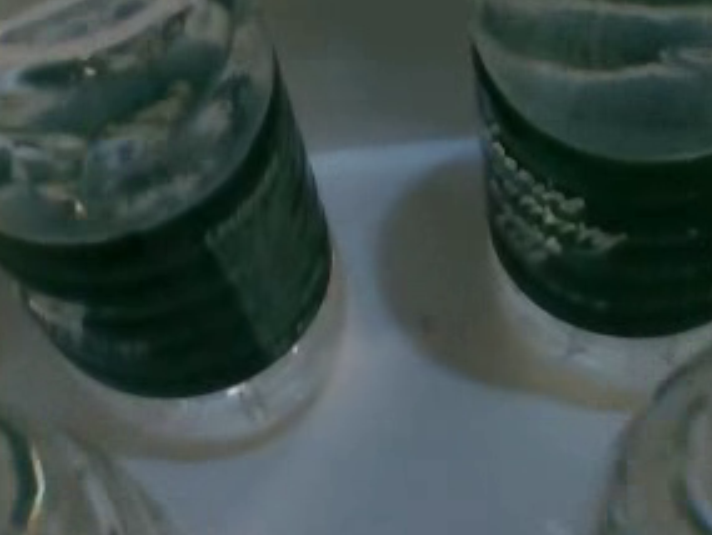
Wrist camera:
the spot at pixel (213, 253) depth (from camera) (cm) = 26.2
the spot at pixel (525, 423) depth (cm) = 32.7
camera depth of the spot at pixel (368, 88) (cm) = 34.5
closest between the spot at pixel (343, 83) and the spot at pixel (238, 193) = spot at pixel (238, 193)
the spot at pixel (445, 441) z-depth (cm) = 32.7
